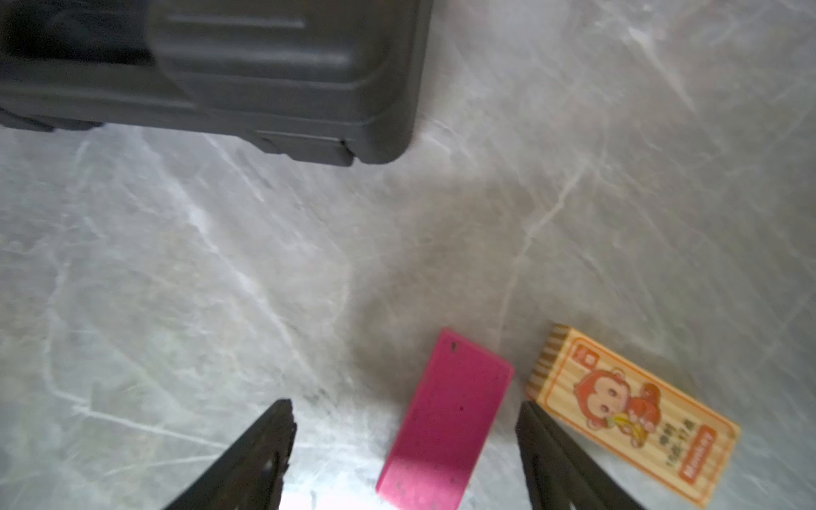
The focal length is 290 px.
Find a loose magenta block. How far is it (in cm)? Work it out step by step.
Position in the image: (445, 423)
Endpoints: (407, 412), (484, 444)
Size in the image = sqrt((484 - 407)**2 + (444 - 412)**2) = 83 px
Physical size ~ 2.9 cm
Depth = focal length * physical size / size in the image = 290 * 2.9 / 83 = 10.1 cm
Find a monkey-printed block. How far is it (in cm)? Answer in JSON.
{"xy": [631, 419], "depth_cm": 9.8}
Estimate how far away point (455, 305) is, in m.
0.12
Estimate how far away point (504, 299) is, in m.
0.12
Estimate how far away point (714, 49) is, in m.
0.12
